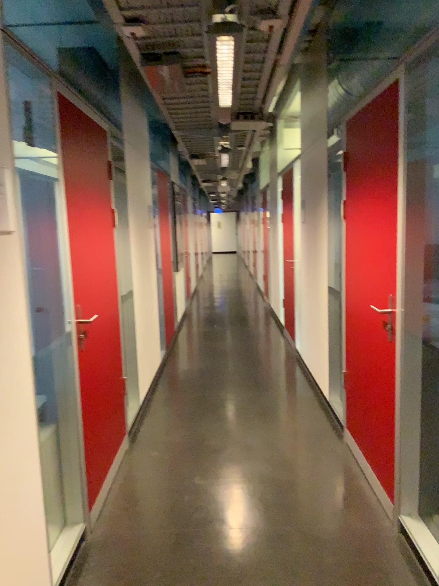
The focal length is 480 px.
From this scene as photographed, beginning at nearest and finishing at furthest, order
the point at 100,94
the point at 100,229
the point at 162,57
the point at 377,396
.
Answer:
the point at 162,57 < the point at 377,396 < the point at 100,229 < the point at 100,94

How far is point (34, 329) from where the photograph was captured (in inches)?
85.5

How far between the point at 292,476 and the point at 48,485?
141cm

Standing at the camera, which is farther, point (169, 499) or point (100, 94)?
point (100, 94)

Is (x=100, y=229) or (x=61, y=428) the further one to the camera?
(x=100, y=229)

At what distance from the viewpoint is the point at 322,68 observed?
3.75 meters

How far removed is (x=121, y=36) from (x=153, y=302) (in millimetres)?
2925

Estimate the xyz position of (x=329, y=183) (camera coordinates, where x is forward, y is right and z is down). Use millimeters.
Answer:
(3436, 785, -733)

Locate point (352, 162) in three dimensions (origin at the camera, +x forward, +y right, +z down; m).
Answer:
(2.84, 0.78, -0.73)

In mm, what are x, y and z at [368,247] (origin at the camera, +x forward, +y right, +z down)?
(2629, 812, -213)

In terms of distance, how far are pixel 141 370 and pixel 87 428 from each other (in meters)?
1.73

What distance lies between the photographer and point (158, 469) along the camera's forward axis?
2.99 meters

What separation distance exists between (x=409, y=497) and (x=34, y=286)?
1981 mm

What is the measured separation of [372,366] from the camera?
104 inches

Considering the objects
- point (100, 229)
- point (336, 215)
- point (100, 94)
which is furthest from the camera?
point (100, 94)

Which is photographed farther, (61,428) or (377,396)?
(377,396)

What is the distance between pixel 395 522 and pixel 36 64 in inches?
104

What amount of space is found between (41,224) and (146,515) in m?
1.56

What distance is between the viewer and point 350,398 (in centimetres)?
305

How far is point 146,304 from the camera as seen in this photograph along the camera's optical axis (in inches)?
176

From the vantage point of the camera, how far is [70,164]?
7.64ft

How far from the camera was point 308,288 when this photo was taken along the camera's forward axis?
13.7ft

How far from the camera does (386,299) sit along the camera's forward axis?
231 cm
